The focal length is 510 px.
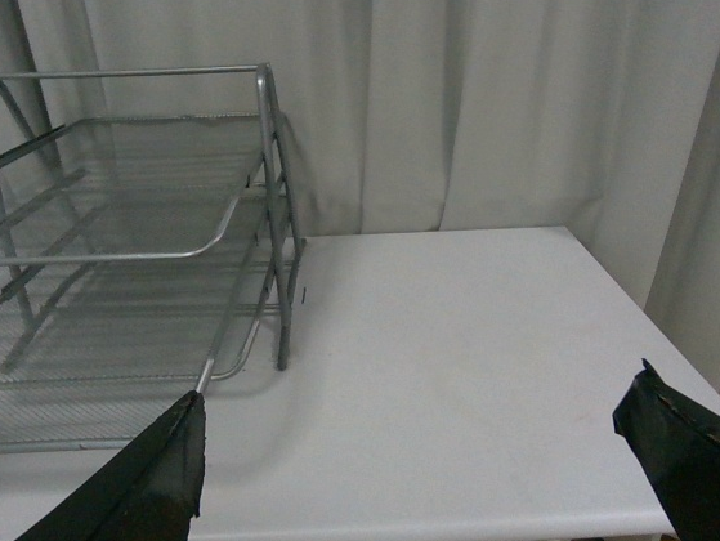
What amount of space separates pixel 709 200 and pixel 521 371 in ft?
1.398

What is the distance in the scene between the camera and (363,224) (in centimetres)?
74.4

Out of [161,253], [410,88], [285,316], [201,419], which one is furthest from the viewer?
[410,88]

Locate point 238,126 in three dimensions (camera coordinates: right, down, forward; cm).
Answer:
(-15.1, -17.8, 63.7)

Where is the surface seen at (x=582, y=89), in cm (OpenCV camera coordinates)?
(28.1, -22.9, 65.0)

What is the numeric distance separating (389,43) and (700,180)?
1.509 ft

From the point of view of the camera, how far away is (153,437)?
8.2 cm

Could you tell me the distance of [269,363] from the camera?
51.7 centimetres

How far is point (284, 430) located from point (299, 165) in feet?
1.233

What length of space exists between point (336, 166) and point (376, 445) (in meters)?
0.395

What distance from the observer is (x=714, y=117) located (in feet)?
2.151

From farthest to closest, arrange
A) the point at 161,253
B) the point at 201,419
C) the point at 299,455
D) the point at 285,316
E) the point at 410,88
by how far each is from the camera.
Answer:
the point at 410,88 > the point at 285,316 > the point at 299,455 > the point at 161,253 > the point at 201,419

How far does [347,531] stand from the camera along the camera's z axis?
14.15 inches

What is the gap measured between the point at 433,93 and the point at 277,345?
36.6 cm

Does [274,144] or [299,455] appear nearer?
[299,455]

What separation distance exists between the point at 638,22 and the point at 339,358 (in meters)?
0.528

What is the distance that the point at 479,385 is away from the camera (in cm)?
48.4

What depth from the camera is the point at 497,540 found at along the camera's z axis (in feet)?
1.178

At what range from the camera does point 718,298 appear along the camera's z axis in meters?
0.708

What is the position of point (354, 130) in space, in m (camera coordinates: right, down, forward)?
(-0.007, -0.181, 0.669)

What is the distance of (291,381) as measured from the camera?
0.494 metres

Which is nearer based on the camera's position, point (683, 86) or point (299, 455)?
point (299, 455)

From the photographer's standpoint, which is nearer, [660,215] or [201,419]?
[201,419]
